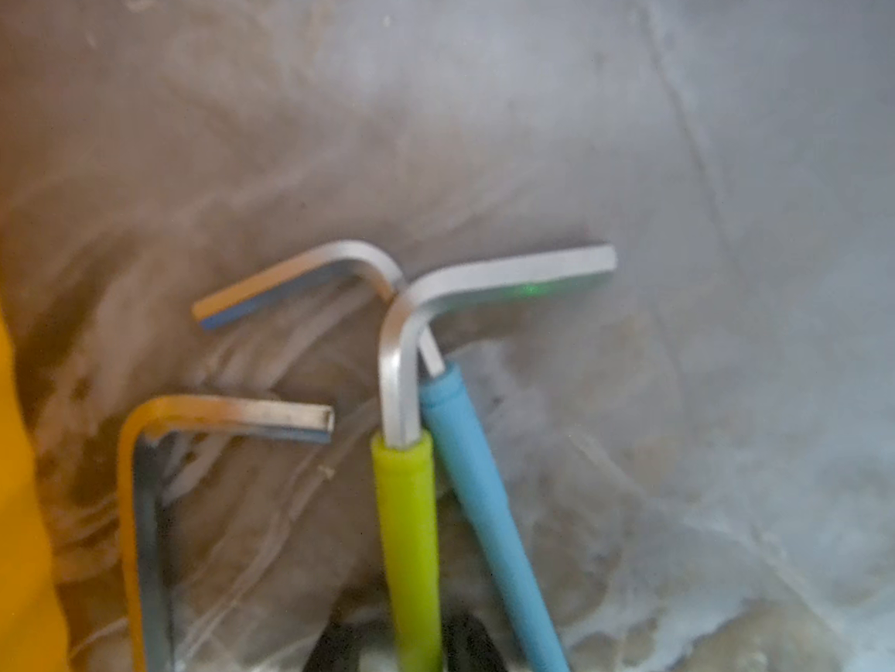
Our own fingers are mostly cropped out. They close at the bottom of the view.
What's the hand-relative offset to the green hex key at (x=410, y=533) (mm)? 0 millimetres left, 32 millimetres up, 6 millimetres back
